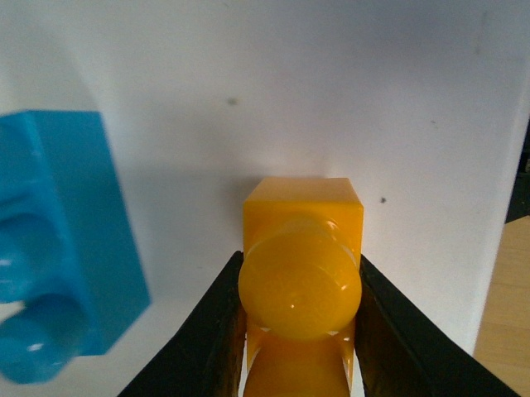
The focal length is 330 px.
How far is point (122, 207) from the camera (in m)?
0.153
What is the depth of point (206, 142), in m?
0.141
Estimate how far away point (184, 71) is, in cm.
13.4
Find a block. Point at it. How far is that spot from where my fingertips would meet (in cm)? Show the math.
Where the fingertips would meet: at (298, 263), depth ≈ 10.2 cm
Block: at (70, 262), depth ≈ 11.7 cm
Ahead = object depth − fingertip depth = 11.7 − 10.2 = 1.5 cm
Right of the fingertips ≈ -7.9 cm
Down from the fingertips ≈ 0.3 cm
Straight-line distance = √(ahead² + right² + down²) = √(1.5² + (-7.9)² + 0.3²) = 8.0 cm
